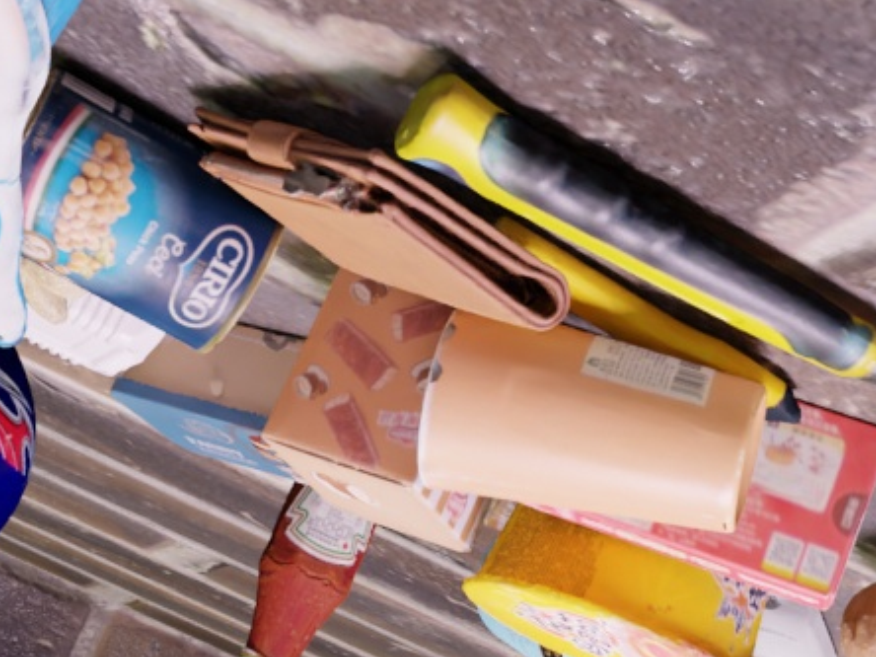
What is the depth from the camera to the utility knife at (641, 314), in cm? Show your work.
Opposite edges: (500, 229), (798, 401)
Actual size across the line of sight ≈ 13.4 cm
Size in the image = √((798 - 500)² + (401 - 229)²) = 344 px
Focal length ≈ 1810 px
Distance from the camera = focal length · actual size / size in the image = 1810 · 13.4 / 344 = 70.5 cm
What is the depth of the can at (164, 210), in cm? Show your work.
Opposite edges: (22, 149), (260, 278)
Actual size across the line of sight ≈ 11.1 cm
Size in the image = √((260 - 22)² + (278 - 149)²) = 271 px
Distance from the camera = focal length · actual size / size in the image = 1810 · 11.1 / 271 = 74.1 cm
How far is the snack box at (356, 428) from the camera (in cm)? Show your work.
Opposite edges: (265, 424), (483, 506)
Actual size across the line of sight ≈ 10.4 cm
Size in the image = √((483 - 265)² + (506 - 424)²) = 233 px
Distance from the camera = focal length · actual size / size in the image = 1810 · 10.4 / 233 = 80.8 cm
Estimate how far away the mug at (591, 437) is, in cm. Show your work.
Opposite edges: (422, 397), (758, 452)
Actual size across the line of sight ≈ 13.2 cm
Size in the image = √((758 - 422)² + (452 - 397)²) = 340 px
Distance from the camera = focal length · actual size / size in the image = 1810 · 13.2 / 340 = 70.3 cm
